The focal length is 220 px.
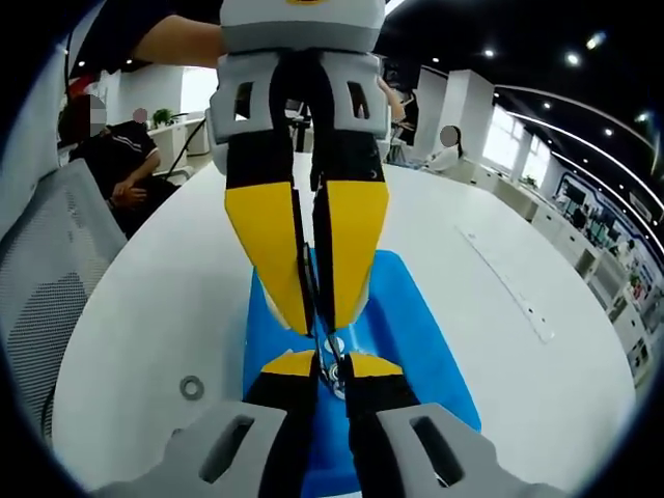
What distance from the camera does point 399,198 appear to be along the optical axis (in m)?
0.470

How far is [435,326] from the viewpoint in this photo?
0.133m

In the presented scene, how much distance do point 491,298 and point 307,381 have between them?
285 millimetres

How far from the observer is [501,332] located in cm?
19.6

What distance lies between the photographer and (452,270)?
0.282 m

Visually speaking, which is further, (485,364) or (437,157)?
(437,157)

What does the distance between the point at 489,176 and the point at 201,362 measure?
10.957 ft

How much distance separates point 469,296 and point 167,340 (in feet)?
1.094

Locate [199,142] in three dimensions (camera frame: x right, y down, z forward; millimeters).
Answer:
(-2346, -1935, 2940)

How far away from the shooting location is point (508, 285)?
0.894 feet

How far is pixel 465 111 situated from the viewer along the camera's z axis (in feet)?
9.061

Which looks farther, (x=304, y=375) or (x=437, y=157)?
(x=437, y=157)

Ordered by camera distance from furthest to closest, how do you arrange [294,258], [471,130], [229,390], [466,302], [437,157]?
1. [471,130]
2. [437,157]
3. [466,302]
4. [229,390]
5. [294,258]

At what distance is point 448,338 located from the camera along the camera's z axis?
7.35 inches

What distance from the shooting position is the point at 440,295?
0.775 feet

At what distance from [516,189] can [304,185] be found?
2982mm

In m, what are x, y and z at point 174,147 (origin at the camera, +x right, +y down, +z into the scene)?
(-2.257, -1.498, 2.226)
